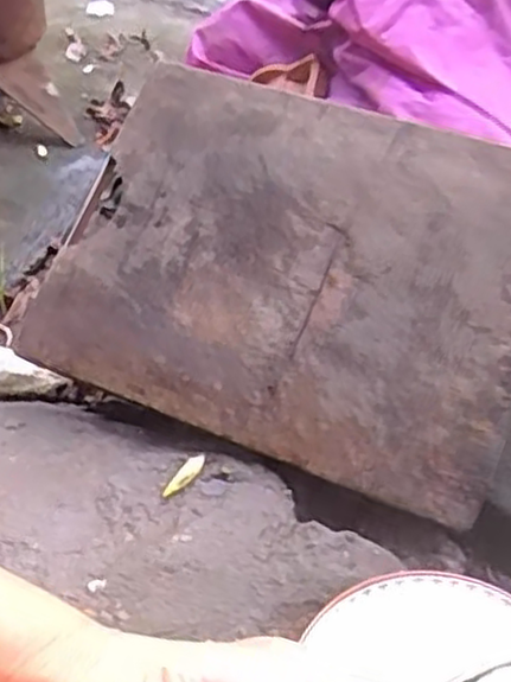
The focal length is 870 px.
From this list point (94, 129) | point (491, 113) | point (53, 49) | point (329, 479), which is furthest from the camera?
point (53, 49)

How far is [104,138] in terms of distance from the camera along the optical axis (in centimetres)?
135.3

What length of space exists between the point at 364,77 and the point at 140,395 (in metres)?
0.430

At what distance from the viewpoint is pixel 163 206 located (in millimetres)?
751

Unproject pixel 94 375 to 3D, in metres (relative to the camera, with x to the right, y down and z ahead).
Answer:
(-0.133, 0.028, 0.715)

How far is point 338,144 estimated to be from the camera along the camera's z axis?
28.73 inches

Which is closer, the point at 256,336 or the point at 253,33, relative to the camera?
the point at 256,336

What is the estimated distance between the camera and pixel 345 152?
727 millimetres

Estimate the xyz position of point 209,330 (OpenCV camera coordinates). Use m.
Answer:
(-0.037, -0.008, 0.705)

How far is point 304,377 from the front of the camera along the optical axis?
0.670m

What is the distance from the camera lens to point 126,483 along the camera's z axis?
2.162 feet

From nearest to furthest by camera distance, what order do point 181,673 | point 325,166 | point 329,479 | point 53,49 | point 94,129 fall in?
point 181,673 < point 329,479 < point 325,166 < point 94,129 < point 53,49

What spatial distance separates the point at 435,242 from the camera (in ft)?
2.243

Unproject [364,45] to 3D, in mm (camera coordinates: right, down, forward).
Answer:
(111, -301, 899)

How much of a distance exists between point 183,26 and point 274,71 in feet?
2.989

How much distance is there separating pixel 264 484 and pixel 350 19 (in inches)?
20.35

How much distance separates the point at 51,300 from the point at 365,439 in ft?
0.968

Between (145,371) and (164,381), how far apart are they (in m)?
0.018

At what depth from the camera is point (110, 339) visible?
2.365 ft

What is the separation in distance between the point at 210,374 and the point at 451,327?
0.619 feet

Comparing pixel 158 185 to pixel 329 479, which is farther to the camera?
pixel 158 185

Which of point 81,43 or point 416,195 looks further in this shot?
point 81,43

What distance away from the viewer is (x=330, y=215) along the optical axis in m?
0.708
